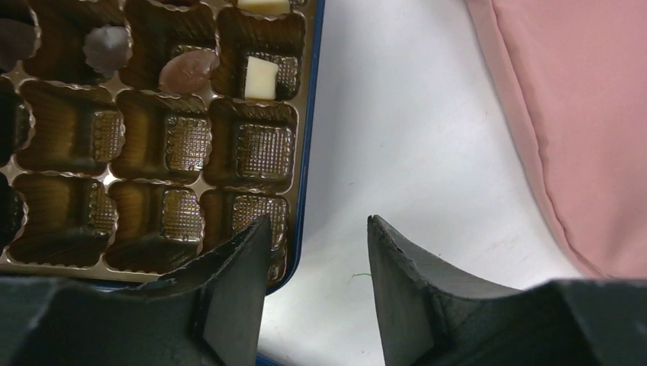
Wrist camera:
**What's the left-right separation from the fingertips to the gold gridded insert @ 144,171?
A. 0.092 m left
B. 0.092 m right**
A.

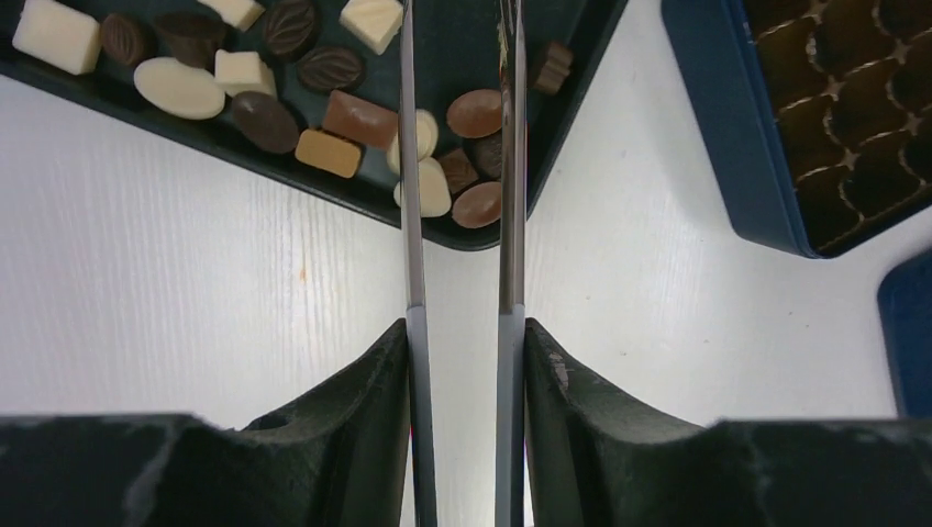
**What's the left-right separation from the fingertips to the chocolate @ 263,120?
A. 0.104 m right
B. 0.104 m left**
B.

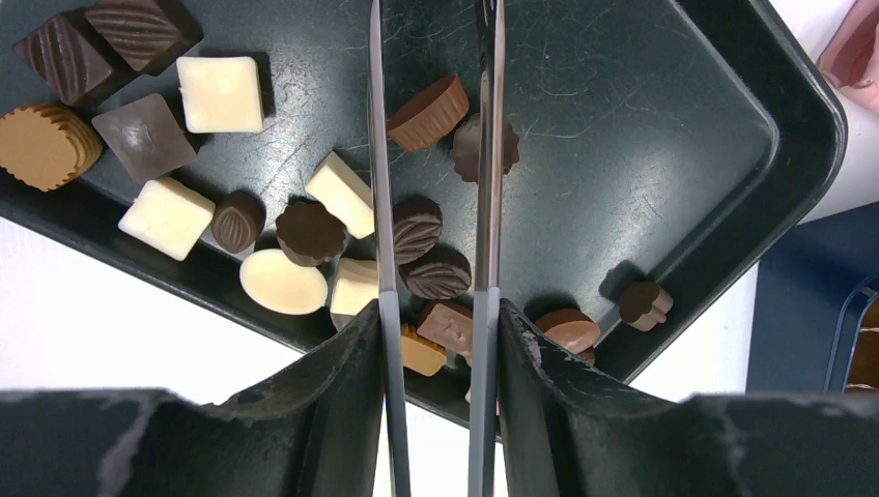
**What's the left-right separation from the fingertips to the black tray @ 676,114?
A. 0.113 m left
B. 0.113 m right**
B.

